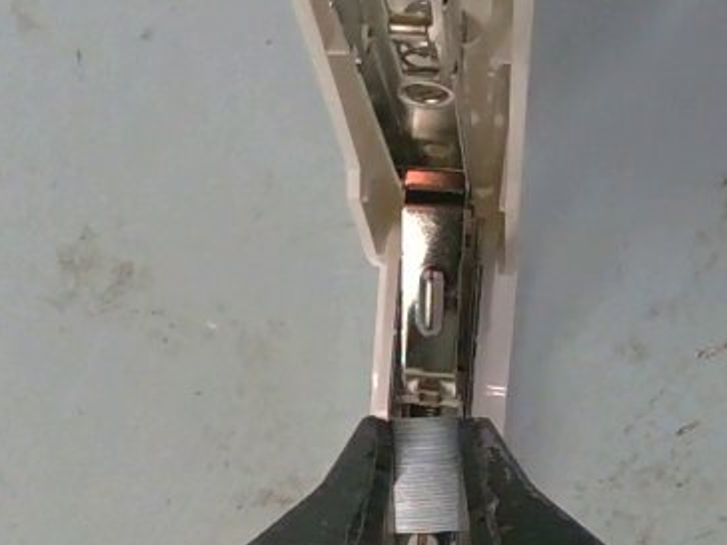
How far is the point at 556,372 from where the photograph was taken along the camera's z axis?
0.188m

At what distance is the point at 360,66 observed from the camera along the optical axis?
114mm

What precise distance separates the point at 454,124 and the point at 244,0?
0.290 feet

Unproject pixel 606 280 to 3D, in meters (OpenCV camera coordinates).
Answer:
(0.053, 0.002, 0.186)

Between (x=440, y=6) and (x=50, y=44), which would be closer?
(x=440, y=6)

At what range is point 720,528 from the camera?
0.595 feet

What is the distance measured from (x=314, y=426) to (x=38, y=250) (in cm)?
7.8

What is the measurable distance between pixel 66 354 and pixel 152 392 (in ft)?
0.075

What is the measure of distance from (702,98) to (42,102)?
149 millimetres

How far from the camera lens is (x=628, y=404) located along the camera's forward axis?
0.185 m

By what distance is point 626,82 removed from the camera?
185 millimetres

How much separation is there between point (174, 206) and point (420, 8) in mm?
113

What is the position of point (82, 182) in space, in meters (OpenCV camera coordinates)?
(-0.065, -0.021, 0.208)

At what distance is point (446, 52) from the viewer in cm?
11.4

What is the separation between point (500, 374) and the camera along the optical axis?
0.187 meters

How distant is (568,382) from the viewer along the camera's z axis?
0.187m

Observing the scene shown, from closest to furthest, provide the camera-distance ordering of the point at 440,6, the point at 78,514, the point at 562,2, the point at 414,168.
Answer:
the point at 440,6 → the point at 414,168 → the point at 562,2 → the point at 78,514

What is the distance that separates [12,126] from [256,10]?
2.53 inches

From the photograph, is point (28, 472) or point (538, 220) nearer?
point (538, 220)

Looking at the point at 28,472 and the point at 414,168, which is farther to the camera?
the point at 28,472

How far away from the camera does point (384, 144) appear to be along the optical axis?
13.4 cm

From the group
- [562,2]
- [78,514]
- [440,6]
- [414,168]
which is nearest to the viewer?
[440,6]

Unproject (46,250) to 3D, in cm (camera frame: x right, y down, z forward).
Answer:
(-7.4, -0.5, 21.0)
